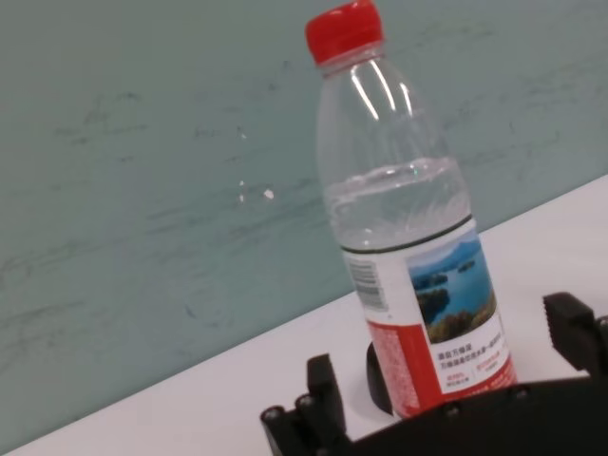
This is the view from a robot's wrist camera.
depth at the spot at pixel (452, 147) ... 62 centimetres
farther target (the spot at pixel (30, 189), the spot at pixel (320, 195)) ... The spot at pixel (320, 195)
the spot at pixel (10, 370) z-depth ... 46 centimetres
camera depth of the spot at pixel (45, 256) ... 47 centimetres
